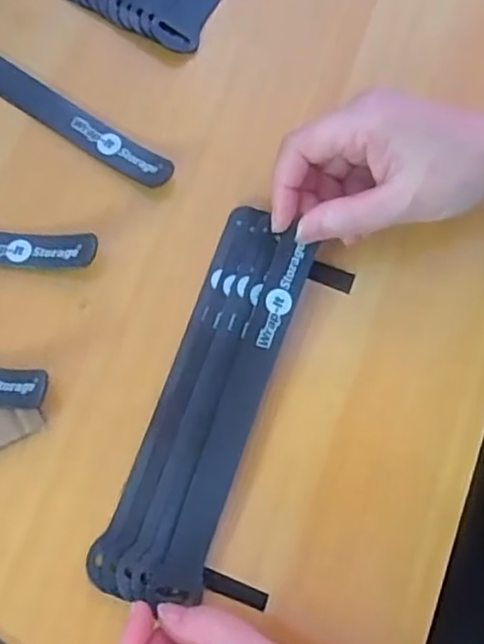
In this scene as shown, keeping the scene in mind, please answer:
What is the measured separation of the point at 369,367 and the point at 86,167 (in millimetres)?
186

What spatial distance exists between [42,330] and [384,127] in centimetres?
19.6

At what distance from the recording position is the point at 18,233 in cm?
34.7

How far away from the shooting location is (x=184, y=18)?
0.374m

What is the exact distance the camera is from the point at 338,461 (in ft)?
1.094

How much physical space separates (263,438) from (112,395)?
3.12 inches

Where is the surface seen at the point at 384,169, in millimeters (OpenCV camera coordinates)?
(68, -74, 314)

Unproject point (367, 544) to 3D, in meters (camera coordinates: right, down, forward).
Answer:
(0.061, 0.107, 0.324)

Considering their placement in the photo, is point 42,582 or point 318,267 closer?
point 42,582

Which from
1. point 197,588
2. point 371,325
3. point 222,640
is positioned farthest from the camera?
point 371,325

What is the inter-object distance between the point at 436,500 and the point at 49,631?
0.631 feet

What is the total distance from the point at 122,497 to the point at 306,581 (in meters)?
0.097

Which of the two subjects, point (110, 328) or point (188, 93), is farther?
point (188, 93)

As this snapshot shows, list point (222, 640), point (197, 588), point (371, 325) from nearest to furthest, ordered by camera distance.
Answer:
point (222, 640)
point (197, 588)
point (371, 325)

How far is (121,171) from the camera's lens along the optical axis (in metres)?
0.354

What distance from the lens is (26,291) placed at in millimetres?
338

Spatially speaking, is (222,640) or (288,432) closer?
(222,640)

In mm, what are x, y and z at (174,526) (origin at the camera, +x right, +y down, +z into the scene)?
(-32, 96, 314)

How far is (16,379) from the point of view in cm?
32.1

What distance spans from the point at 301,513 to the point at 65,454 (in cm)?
12.0

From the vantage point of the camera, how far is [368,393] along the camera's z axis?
0.336m

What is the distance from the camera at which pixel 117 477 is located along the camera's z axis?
0.322 meters

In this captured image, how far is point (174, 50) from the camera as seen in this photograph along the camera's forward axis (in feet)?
1.201
